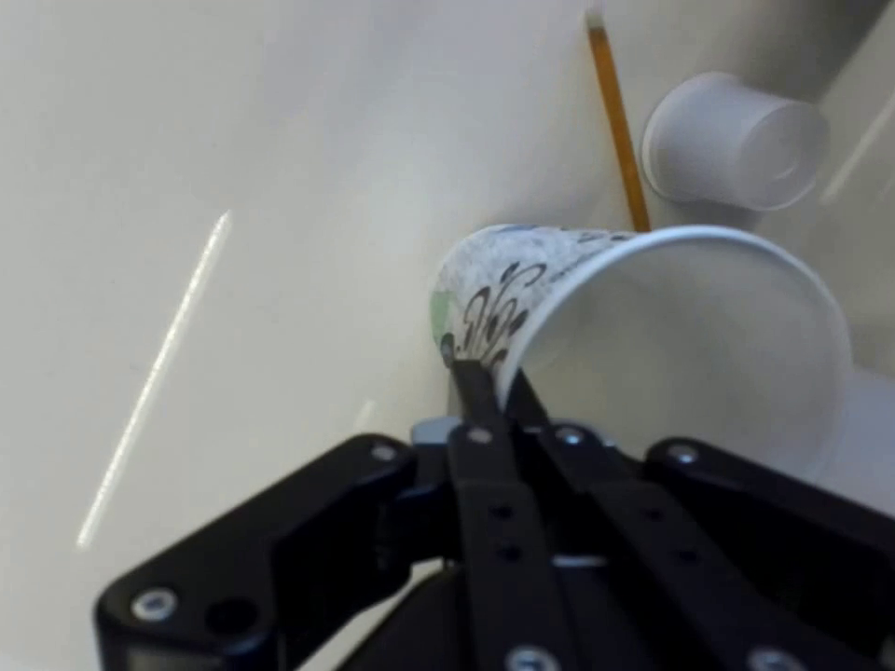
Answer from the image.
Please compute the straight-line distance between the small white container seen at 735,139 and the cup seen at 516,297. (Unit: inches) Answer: Around 4.4 inches, point to point.
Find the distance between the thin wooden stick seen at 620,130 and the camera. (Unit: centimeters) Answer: 26.2 centimeters.
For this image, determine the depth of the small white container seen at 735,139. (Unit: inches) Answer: About 8.8 inches from the camera.
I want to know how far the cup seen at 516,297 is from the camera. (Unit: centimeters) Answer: The cup seen at 516,297 sits about 17.3 centimeters away.
